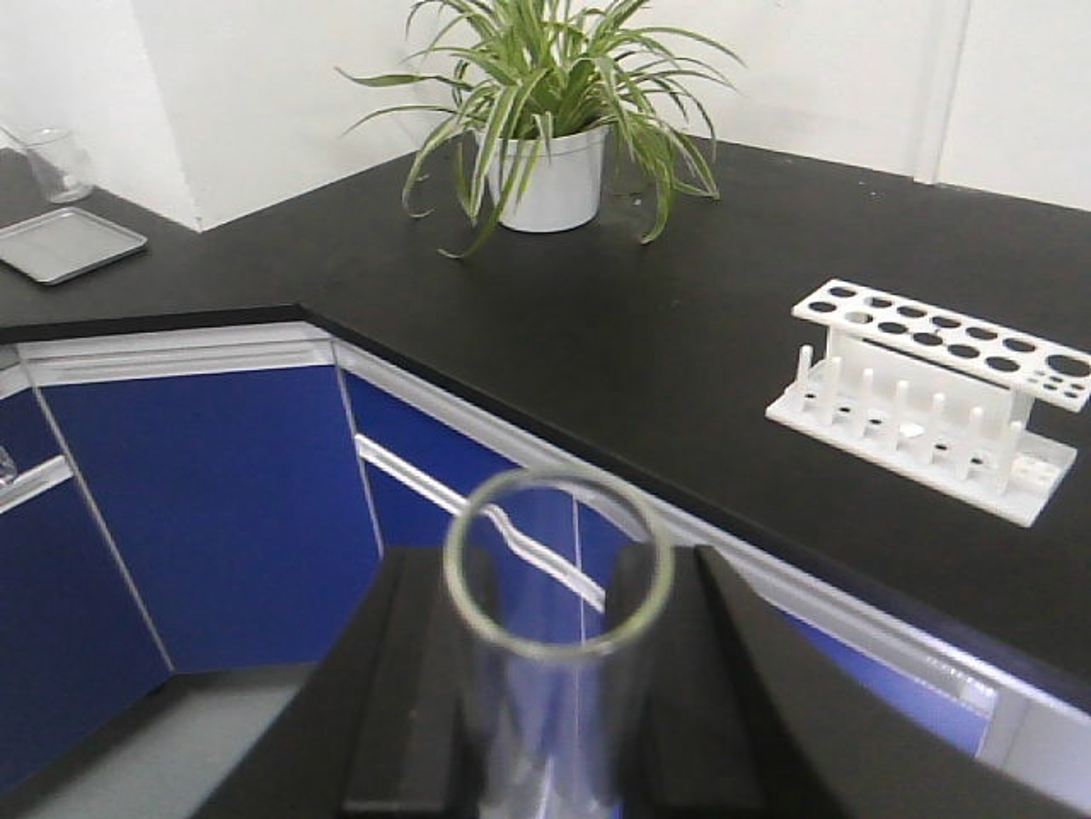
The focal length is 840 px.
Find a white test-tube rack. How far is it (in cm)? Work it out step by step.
Position in the image: (923, 388)
Edge pixels: (903, 474), (957, 312)
Size in the image = sqrt((957 - 903)^2 + (474 - 312)^2) = 171 px
Real size ≈ 13.9 cm
Depth = focal length * real size / size in the image = 840 * 13.9 / 171 = 68.3 cm
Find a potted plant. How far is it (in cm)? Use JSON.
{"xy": [542, 77], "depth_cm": 97.5}
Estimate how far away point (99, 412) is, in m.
1.073
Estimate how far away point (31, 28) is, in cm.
121.2
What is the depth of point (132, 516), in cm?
117.4
